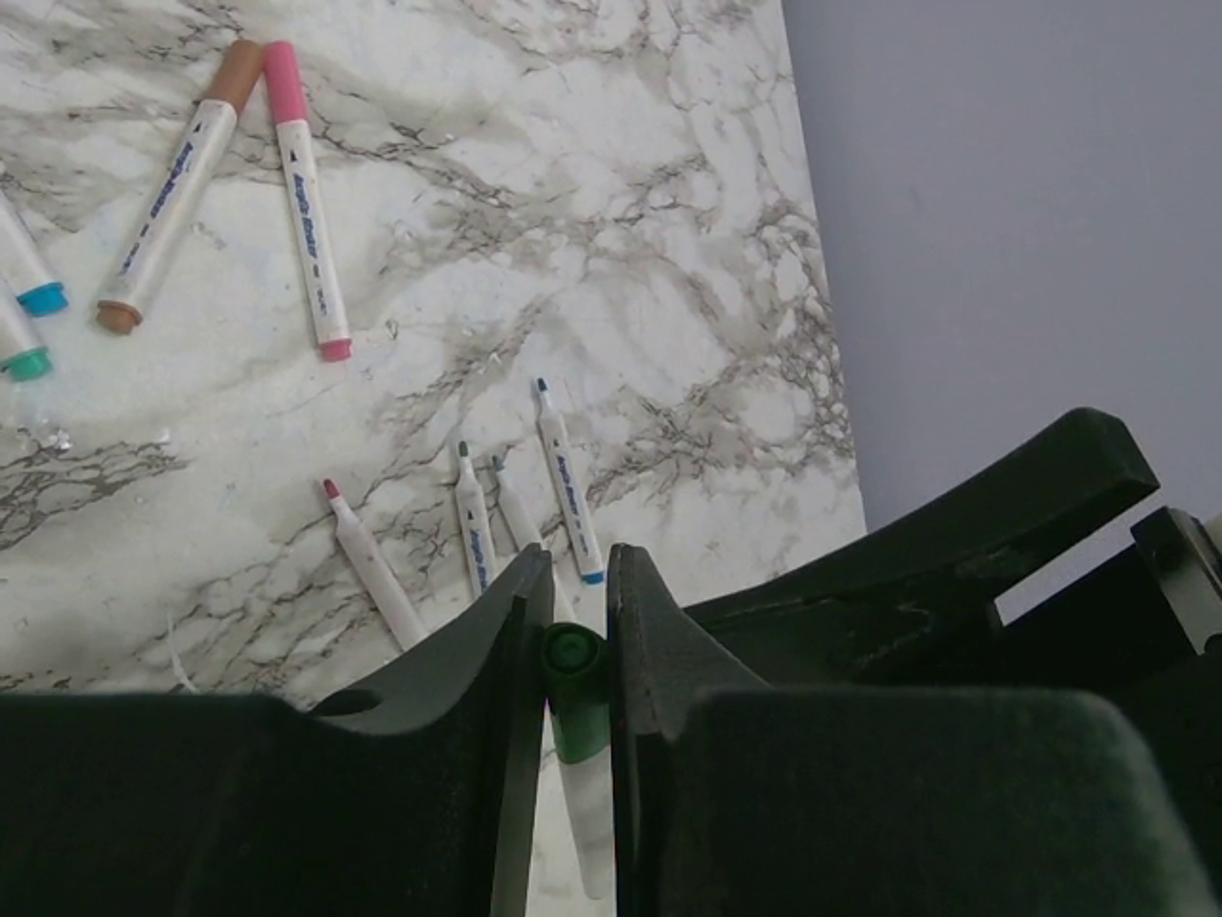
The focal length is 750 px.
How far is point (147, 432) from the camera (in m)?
0.250
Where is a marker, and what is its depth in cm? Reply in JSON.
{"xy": [291, 113], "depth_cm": 28.7}
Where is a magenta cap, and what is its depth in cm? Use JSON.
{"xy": [281, 71], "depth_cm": 28.5}
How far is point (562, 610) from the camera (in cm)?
38.0
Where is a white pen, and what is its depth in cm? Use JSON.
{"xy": [569, 491], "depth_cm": 38.9}
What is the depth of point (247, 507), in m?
0.273
